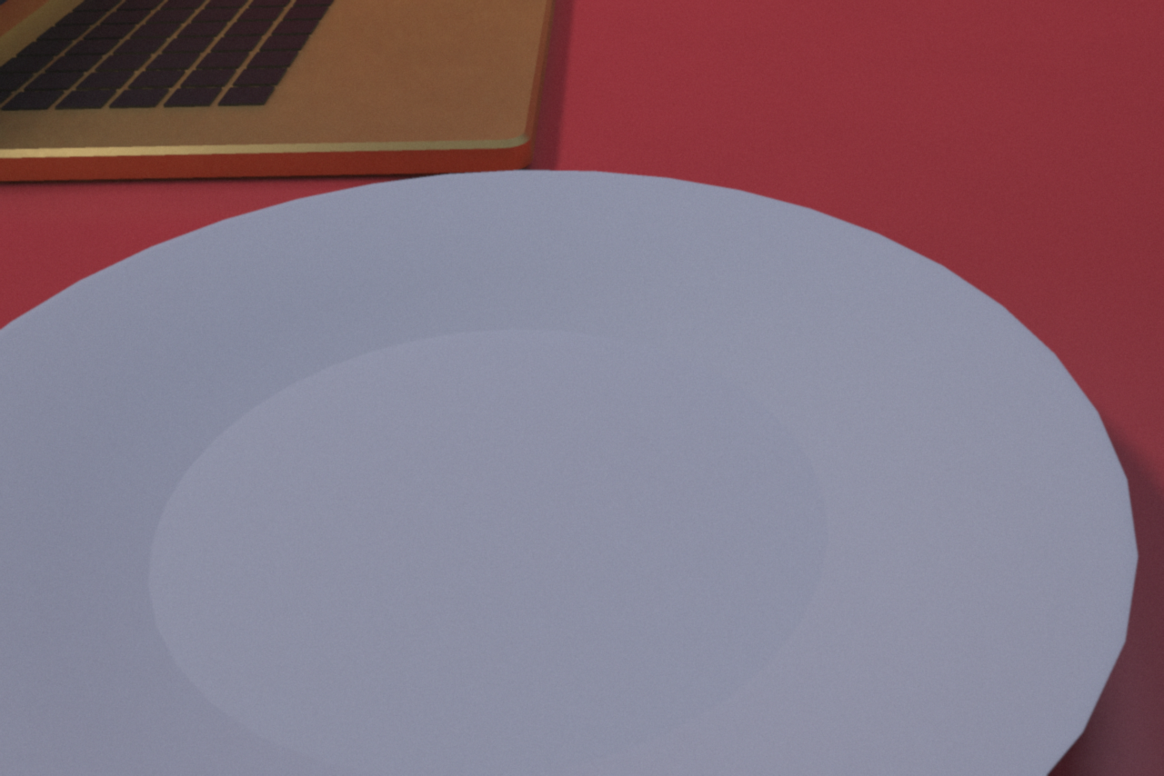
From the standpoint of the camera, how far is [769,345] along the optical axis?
27.6cm

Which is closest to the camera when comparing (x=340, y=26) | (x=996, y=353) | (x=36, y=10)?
(x=996, y=353)

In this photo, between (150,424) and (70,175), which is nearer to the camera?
(150,424)

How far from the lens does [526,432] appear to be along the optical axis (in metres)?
0.258

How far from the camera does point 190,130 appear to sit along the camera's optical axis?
38.8cm

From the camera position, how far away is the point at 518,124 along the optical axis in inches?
15.10

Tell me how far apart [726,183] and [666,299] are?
0.297 feet

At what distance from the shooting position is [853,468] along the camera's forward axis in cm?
24.0

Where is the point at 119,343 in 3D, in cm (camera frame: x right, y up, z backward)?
(-10.6, 1.0, -27.0)

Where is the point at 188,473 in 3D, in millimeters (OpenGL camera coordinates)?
(-83, -18, -250)

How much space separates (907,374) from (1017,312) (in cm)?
6.5

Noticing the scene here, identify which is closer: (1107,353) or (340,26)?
(1107,353)

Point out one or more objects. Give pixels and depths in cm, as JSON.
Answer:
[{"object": "plate", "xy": [547, 499], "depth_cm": 23.9}]

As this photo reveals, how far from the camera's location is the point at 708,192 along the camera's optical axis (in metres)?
0.309

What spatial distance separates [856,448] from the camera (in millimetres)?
245

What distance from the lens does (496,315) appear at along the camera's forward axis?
0.973 ft

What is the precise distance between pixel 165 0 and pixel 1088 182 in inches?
15.14

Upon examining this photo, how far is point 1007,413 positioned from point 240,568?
152mm
